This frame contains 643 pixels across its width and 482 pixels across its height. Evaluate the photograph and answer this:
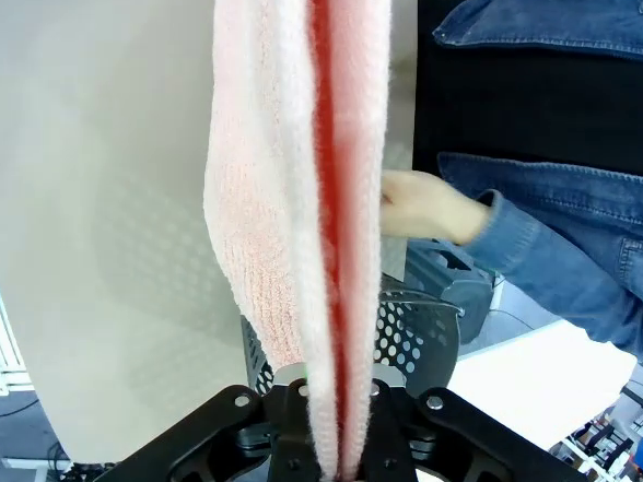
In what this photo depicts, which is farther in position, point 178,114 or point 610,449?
point 610,449

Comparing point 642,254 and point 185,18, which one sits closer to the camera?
point 642,254

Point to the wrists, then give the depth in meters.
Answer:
(471, 221), 0.343 meters

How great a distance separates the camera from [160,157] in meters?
0.438

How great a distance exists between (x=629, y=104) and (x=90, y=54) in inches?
22.17

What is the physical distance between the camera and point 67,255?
429mm

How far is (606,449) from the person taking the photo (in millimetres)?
2625

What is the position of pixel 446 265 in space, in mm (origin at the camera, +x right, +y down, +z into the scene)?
(491, 95, 1503)

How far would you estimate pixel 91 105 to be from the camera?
38.8 centimetres

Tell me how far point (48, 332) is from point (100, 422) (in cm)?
17.3

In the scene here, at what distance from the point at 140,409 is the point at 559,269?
0.589 meters

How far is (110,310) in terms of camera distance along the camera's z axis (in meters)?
0.470

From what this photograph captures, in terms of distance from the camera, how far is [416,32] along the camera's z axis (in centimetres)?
49.3

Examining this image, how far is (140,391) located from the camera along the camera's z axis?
20.44 inches

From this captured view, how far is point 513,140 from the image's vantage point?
40.0 cm

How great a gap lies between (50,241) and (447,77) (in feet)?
1.805

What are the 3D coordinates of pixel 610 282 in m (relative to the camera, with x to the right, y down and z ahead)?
(0.296, 0.043, 0.329)
